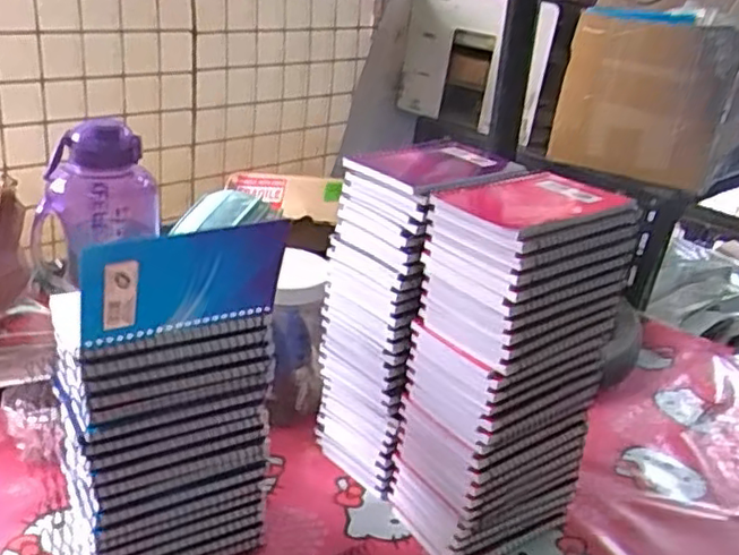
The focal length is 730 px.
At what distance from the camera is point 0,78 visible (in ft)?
2.727

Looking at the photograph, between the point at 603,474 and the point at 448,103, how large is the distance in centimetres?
81.5

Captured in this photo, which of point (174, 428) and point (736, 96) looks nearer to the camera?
point (174, 428)

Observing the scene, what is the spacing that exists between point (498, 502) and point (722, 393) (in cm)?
41.8

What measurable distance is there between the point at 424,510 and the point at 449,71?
0.837 meters

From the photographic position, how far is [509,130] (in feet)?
3.625

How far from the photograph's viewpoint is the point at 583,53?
1.040m

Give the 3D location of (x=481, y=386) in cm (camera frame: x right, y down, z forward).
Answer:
(7.9, 7.8, 53.0)

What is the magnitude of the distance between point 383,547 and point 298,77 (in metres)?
0.795

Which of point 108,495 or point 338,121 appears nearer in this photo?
point 108,495

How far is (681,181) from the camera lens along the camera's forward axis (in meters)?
1.023

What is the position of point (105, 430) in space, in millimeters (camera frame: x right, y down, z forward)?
(-172, 100, 465)

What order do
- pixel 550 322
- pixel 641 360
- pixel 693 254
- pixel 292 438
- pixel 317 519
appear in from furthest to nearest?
pixel 693 254 > pixel 641 360 > pixel 292 438 > pixel 317 519 > pixel 550 322

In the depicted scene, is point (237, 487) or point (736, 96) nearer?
point (237, 487)

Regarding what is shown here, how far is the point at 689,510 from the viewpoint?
0.687 m

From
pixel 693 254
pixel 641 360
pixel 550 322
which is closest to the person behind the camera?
pixel 550 322

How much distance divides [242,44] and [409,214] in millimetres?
634

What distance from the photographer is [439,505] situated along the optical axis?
588 mm

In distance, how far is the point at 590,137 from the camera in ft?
3.456

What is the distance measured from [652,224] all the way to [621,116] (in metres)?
0.156

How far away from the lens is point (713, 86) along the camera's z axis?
93.3cm

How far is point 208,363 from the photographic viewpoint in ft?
1.608

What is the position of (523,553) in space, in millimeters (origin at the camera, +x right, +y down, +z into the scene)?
(125, 226, 615)
